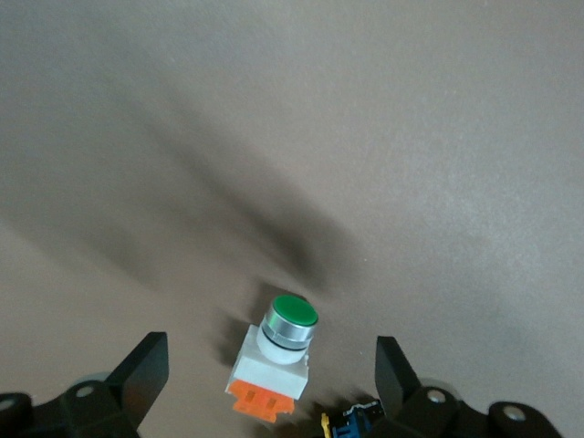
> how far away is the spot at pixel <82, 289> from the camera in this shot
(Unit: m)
0.20
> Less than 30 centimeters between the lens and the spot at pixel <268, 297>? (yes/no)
Yes
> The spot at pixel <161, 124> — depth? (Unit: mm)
172
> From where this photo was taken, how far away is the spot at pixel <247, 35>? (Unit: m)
0.16
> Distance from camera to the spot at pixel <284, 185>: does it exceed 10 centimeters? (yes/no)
Yes
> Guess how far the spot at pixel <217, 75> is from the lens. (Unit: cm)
16
